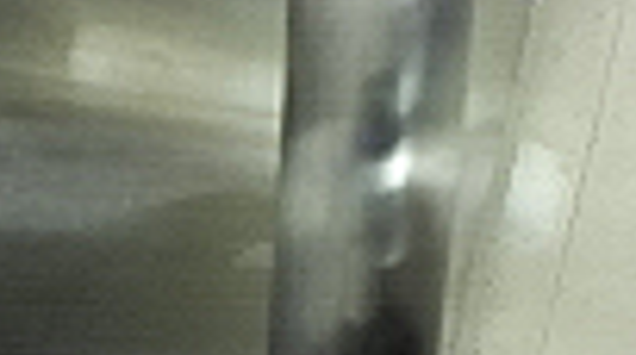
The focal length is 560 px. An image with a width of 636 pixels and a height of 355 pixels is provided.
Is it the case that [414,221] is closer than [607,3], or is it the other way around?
[414,221]

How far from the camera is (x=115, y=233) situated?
196mm

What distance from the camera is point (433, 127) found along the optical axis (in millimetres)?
84

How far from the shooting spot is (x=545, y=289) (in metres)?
0.769

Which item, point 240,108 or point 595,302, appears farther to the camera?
point 595,302

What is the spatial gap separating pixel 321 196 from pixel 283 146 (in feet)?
0.037

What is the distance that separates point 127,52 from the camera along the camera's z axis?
186 mm

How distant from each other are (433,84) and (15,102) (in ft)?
0.425

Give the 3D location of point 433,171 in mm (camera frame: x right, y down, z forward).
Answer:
(18, -1, 86)

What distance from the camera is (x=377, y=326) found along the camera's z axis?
0.282 feet

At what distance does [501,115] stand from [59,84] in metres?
0.695

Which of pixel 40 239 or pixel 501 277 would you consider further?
pixel 501 277

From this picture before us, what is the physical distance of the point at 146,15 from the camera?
0.613ft

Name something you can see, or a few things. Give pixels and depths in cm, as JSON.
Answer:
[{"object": "handle", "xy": [364, 202], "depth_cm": 8.3}]

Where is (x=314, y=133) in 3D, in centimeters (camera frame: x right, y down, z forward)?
(0.0, -0.6, 8.5)

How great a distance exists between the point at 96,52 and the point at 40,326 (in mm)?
88

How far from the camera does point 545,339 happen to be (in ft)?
2.535

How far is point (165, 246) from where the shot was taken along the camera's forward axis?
21.3 cm
